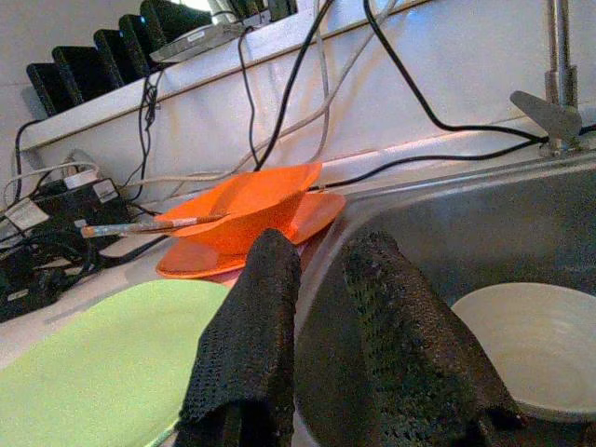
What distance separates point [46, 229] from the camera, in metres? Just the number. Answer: 0.60
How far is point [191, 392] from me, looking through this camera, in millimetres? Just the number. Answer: 60
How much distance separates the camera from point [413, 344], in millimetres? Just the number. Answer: 65
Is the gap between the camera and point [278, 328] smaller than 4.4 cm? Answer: no
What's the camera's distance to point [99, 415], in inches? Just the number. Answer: 9
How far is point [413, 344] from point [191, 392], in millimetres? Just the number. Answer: 38
